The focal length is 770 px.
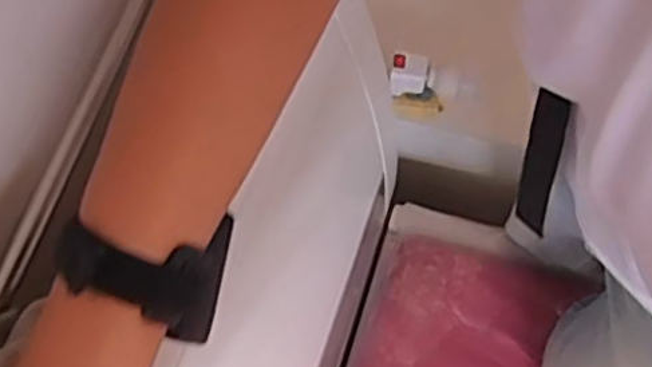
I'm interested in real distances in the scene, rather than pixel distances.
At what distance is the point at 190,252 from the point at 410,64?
0.696m

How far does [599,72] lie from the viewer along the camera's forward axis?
0.286 meters

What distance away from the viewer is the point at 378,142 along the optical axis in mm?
1033

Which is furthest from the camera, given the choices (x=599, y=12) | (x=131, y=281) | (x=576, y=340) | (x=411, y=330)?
(x=411, y=330)

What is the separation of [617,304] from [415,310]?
0.322 metres

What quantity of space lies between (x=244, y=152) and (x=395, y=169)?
718mm

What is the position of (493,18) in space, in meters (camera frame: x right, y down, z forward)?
(0.209, -0.206, 0.944)

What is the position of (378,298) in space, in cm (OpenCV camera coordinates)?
(6.7, 14.6, 97.8)

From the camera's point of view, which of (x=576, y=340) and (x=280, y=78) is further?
(x=576, y=340)

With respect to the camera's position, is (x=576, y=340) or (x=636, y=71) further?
(x=576, y=340)

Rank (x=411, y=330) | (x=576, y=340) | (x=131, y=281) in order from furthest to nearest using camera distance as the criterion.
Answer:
(x=411, y=330) → (x=576, y=340) → (x=131, y=281)

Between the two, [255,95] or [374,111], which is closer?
[255,95]

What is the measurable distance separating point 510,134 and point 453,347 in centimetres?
28.4

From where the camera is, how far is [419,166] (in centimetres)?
104.7

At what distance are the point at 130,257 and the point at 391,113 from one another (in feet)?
2.375

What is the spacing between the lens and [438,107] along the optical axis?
1010 mm

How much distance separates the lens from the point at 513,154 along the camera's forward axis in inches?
39.39

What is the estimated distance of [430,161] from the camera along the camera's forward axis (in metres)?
1.041

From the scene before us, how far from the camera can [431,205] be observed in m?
1.055

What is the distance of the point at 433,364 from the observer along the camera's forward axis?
933 millimetres

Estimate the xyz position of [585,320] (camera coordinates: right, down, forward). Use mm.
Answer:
(273, 144, 794)

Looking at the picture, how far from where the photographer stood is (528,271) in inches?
38.51

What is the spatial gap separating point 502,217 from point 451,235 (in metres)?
0.078
